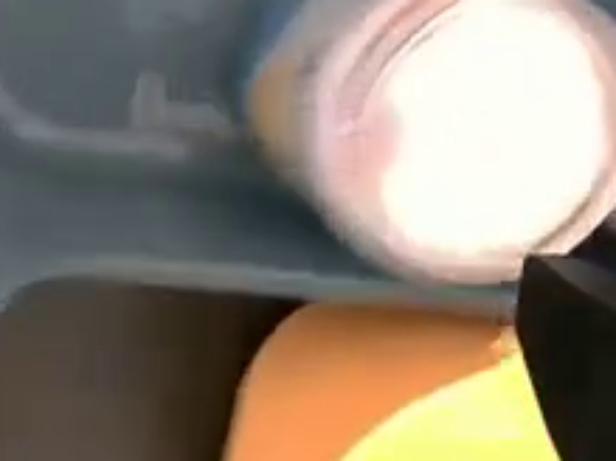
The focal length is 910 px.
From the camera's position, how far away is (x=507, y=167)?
18.3 centimetres

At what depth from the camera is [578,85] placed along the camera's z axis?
0.181m

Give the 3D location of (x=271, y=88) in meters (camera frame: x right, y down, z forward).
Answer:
(-0.010, -0.037, 0.236)

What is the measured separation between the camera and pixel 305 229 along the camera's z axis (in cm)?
25.3

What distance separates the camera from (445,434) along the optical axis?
337 mm

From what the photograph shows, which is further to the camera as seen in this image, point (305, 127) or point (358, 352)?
point (358, 352)

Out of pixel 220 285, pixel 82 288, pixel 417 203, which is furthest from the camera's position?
pixel 82 288

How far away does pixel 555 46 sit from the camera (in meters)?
0.178

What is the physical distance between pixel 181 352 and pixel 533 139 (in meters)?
0.164

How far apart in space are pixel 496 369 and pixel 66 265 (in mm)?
100

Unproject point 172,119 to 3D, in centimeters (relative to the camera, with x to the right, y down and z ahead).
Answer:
(-4.2, -3.5, 28.1)

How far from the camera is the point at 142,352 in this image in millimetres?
306

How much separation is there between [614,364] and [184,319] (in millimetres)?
225

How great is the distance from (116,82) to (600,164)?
14.6 cm

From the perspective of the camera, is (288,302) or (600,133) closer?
(600,133)

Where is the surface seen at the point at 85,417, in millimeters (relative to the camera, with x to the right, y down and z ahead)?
(-75, 63, 306)

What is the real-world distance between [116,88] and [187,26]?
29 millimetres

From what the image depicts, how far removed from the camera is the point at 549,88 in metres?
0.180

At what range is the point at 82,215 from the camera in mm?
233

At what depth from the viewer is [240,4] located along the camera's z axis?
0.278 m

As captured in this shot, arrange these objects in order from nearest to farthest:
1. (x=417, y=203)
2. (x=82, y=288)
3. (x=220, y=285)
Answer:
1. (x=417, y=203)
2. (x=220, y=285)
3. (x=82, y=288)

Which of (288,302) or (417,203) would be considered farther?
(288,302)

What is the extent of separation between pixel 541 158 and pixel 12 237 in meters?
0.116
